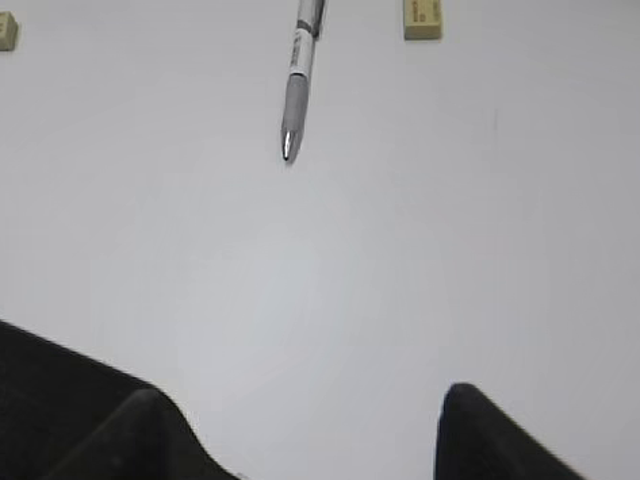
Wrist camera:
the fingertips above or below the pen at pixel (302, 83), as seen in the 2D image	Below.
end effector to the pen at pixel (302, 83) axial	30.1 cm.
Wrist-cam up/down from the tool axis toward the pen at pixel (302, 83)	Up.
